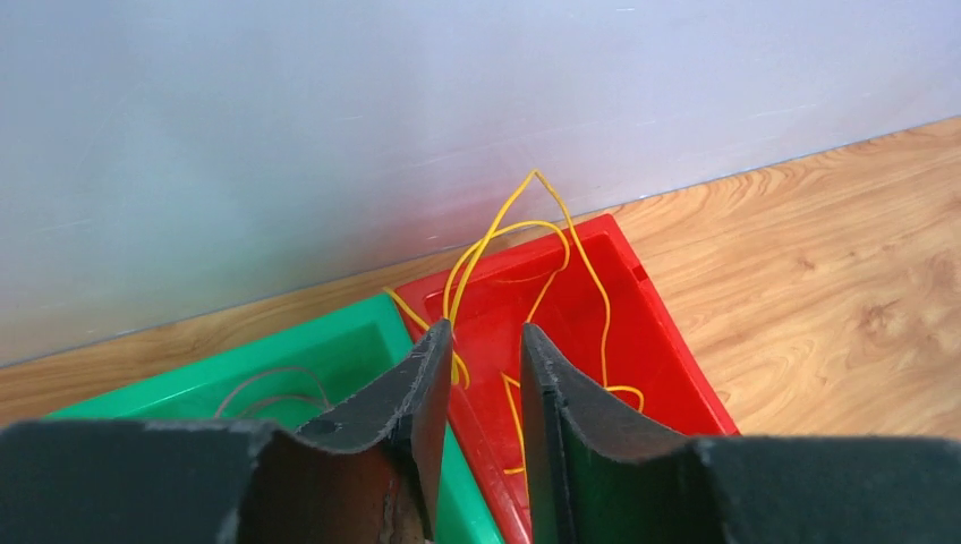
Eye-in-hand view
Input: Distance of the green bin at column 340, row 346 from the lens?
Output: 19.9 cm.
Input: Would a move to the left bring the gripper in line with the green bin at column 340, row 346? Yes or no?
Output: Yes.
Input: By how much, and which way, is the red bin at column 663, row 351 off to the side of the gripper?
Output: 8.6 cm right.
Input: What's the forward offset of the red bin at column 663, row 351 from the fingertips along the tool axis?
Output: 4.1 cm.
